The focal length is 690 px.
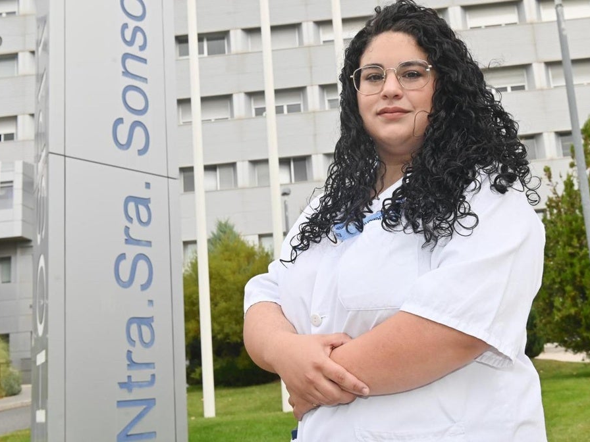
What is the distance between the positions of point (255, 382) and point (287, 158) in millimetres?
11684

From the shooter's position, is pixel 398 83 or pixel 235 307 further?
pixel 235 307

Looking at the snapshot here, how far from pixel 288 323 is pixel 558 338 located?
1301cm

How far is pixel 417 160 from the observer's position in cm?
146

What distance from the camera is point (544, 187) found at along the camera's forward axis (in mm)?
27504

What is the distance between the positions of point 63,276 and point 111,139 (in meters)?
1.02

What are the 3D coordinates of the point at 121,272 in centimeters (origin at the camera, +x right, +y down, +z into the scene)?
(-116, 35, 471)

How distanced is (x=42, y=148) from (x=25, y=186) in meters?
29.6

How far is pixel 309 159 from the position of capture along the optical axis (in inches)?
1155

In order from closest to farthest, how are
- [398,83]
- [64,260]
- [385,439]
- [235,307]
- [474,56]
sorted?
[385,439], [398,83], [474,56], [64,260], [235,307]

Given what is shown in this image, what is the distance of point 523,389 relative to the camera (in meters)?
1.32

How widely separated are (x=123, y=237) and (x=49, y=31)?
142cm

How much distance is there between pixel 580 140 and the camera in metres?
11.1

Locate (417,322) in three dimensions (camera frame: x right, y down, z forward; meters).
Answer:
(0.22, 0.18, 1.24)

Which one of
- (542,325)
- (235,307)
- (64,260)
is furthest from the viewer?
(235,307)

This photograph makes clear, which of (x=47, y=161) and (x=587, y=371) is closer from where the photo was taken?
(x=47, y=161)

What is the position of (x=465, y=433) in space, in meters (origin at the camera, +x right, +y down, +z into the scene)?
(0.31, 0.39, 1.24)

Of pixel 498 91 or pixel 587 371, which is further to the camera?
pixel 587 371

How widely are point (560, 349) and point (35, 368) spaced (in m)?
24.9

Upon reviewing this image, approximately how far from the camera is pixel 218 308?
807 inches

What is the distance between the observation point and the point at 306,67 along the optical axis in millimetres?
29660

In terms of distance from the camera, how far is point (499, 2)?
1152 inches

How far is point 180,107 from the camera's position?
29.8m
